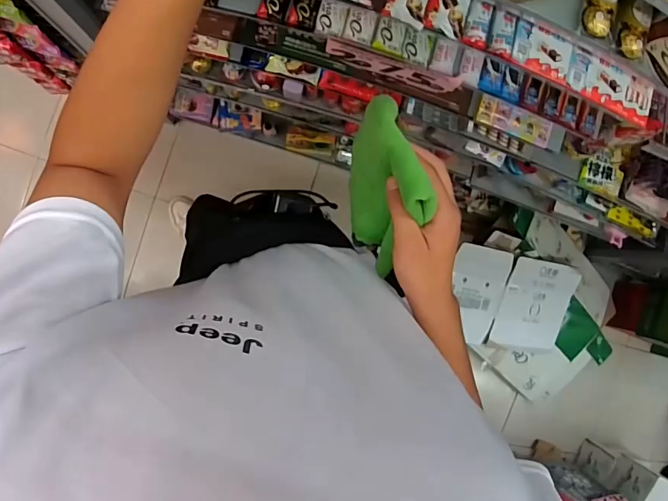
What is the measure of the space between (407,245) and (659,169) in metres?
0.82

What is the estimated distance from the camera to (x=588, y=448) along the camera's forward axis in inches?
64.20

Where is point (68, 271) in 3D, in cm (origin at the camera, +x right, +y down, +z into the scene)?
(-16.3, 1.6, 26.0)

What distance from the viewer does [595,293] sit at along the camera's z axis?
1523 mm

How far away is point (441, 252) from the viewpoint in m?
0.41

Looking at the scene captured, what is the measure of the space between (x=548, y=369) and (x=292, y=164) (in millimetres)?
1146

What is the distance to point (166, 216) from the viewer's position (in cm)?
149.4

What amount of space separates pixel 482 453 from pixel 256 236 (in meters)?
0.34

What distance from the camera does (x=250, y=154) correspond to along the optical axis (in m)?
1.51

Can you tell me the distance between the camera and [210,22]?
69.6 cm

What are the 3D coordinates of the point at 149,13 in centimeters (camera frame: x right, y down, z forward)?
(-11.6, -15.3, 26.0)

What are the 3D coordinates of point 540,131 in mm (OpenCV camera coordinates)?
(383, -206, 788)

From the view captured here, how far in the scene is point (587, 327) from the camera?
4.985 feet

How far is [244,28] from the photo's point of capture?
73.2 centimetres

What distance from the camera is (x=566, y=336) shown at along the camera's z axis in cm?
149.6
